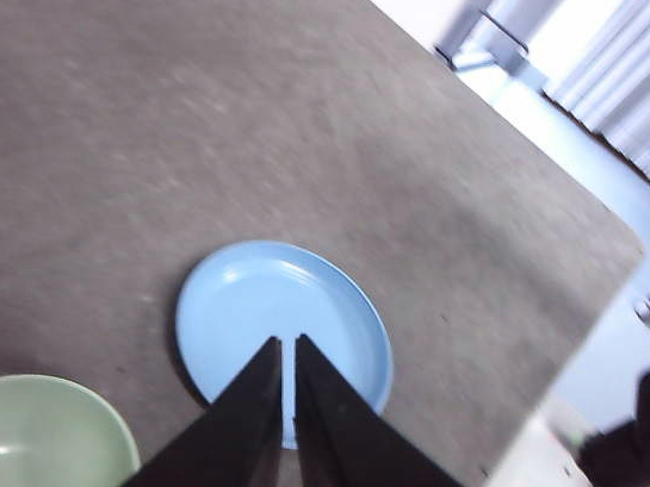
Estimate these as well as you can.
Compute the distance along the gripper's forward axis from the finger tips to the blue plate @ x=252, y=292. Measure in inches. 14.0 in.
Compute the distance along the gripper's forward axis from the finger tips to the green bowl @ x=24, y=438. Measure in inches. 7.4 in.
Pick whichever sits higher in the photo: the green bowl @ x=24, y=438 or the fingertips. The fingertips.
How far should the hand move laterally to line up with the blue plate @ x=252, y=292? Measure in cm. Left 3.6 cm.
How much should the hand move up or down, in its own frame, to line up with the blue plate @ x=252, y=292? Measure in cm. Down 17.3 cm.
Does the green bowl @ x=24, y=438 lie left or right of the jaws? Left.
